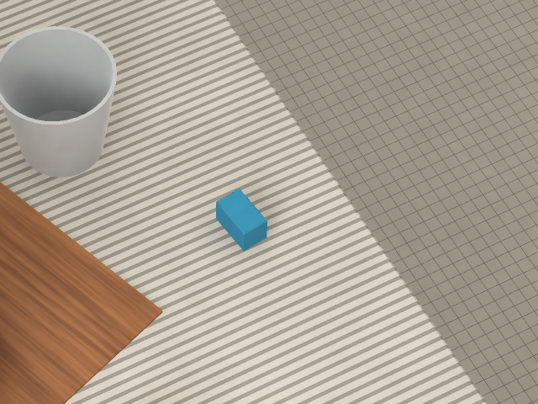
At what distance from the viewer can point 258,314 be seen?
1515 millimetres

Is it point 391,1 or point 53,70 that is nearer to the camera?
point 53,70

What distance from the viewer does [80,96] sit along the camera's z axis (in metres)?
1.595

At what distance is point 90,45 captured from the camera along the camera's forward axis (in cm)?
155.1

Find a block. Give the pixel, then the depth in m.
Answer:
[241, 220], 1.531 m

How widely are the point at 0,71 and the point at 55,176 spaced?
0.097 metres

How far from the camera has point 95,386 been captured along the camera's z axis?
147.9 centimetres

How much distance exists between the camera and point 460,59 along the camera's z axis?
9.063ft

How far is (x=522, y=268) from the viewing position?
2.580 meters

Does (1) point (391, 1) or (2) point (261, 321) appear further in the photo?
(1) point (391, 1)

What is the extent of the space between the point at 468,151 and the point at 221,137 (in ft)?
3.657

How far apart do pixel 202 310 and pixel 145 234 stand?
0.080 m

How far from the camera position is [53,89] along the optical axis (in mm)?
1593

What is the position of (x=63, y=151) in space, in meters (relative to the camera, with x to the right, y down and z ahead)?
(-0.153, -0.038, 1.539)

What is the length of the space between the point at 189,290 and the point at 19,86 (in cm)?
20.6

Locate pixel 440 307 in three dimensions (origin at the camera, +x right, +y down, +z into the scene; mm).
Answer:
(212, 130, 2546)

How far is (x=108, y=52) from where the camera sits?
153.7cm
